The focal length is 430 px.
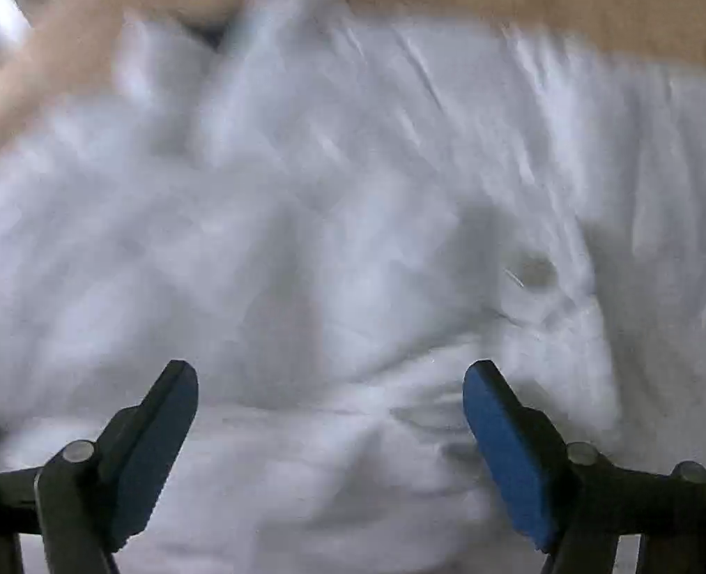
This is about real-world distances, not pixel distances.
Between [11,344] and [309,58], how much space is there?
0.299 m

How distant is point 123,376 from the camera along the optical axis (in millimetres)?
211

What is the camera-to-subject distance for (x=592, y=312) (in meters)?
0.164

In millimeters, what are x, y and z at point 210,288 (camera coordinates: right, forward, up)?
(-79, 230, -1)

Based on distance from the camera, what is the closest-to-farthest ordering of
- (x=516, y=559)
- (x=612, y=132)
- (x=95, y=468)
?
(x=95, y=468) → (x=516, y=559) → (x=612, y=132)

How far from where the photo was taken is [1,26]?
91.0 centimetres

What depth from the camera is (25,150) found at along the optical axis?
33.8 cm

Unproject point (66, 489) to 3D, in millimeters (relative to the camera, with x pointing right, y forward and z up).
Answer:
(-52, 60, -39)

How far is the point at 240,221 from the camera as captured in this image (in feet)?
0.798

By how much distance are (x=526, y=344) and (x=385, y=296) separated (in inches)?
2.69

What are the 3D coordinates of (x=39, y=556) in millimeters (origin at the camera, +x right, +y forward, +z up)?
(-171, 157, -157)

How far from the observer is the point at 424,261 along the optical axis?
20.2cm

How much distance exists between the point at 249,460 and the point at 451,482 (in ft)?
0.287

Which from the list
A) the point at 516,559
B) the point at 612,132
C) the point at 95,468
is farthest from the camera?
the point at 612,132

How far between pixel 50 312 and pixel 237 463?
0.559 feet

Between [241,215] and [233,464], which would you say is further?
[241,215]

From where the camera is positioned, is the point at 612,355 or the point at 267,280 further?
the point at 267,280

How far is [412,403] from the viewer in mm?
171

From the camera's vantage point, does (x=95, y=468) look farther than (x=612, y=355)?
No

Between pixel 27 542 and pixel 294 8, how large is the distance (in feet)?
1.446

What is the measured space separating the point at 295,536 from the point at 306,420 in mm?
52

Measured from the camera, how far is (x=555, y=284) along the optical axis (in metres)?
0.175

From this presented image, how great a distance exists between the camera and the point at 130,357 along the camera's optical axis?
0.217 m
